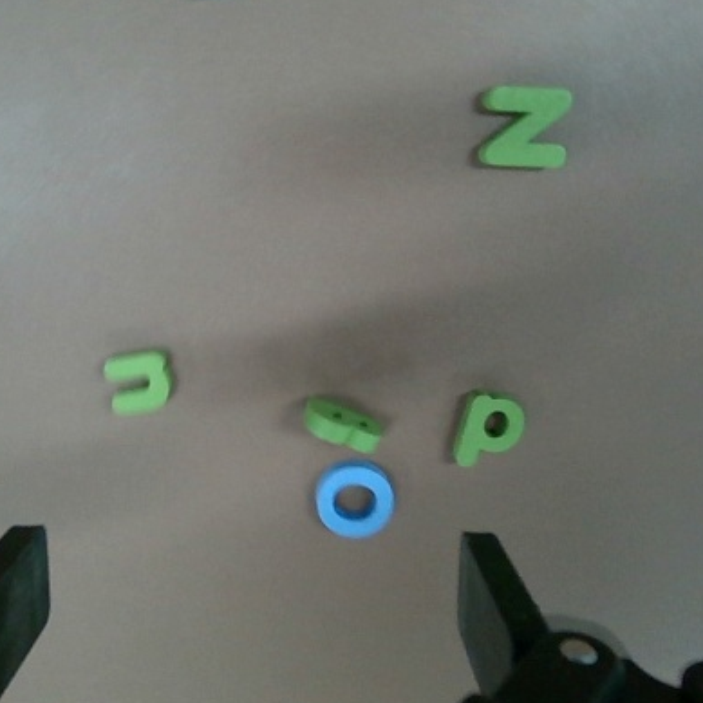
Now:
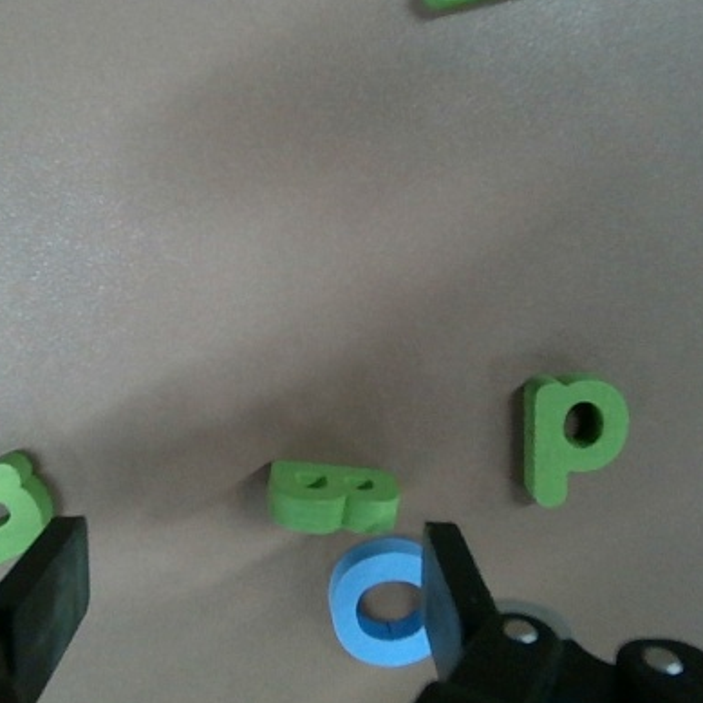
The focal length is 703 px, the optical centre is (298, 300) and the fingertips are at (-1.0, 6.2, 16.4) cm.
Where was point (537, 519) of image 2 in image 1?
[454, 472]
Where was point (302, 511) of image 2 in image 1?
[325, 427]
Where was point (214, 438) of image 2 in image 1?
[279, 370]
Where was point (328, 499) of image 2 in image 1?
[341, 425]
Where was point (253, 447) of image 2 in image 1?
[302, 383]
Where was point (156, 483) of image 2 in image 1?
[237, 389]
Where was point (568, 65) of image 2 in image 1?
[548, 215]
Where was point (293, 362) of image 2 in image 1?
[339, 340]
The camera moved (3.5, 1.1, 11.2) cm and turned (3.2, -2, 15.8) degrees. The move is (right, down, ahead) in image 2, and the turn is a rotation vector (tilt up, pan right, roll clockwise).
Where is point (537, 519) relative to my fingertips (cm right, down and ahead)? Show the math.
Match in image 1: (454, 472)
Lens distortion: small
Without the rotation = (454, 472) rotated by (-3.2, 2, -15.8) degrees = (530, 462)
Parallax in y = 462 - 519 = -57 px
Pixels from centre = 462 - 300 = 162 px
Depth = (focal length * move down - pixels from centre * move ahead) / parallax = (703 * 1.1 - 162 * 11.2) / (-57) = (773.3 - 1814.4) / (-57) = -1041.1 / (-57) = 18.3 cm
Right of the camera = (x - centre x) * depth / focal length = (537 - 298) * 18.3 / 703 = 6.2 cm
Down from the camera = (y - centre y) * depth / focal length = (519 - 300) * 18.3 / 703 = 5.7 cm
Offset = (right, down, depth) - fingertips = (6.2, 5.7, 18.3) - (-1.0, 6.2, 16.4) = (7.2, -0.5, 1.9) cm
Between the fingers? no
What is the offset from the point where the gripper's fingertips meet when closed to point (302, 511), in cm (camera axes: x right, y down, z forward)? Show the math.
Match in image 1: (325, 427)
Lens distortion: small
Without the rotation = (325, 427) rotated by (-3.2, 2, -15.8) degrees = (389, 452)
Parallax in x = 389 - 302 = 87 px
Pixels from centre = 389 - 298 = 91 px
Depth = (focal length * move right - pixels from centre * move ahead) / parallax = (703 * 3.5 - 91 * 11.2) / 87 = (2460.5 - 1019.2) / 87 = 1441.3 / 87 = 16.6 cm
Right of the camera = (x - centre x) * depth / focal length = (302 - 298) * 16.6 / 703 = 0.1 cm
Down from the camera = (y - centre y) * depth / focal length = (511 - 300) * 16.6 / 703 = 5.0 cm
Offset = (right, down, depth) - fingertips = (0.1, 5.0, 16.6) - (-1.0, 6.2, 16.4) = (1.1, -1.2, 0.2) cm
Between the fingers? maybe
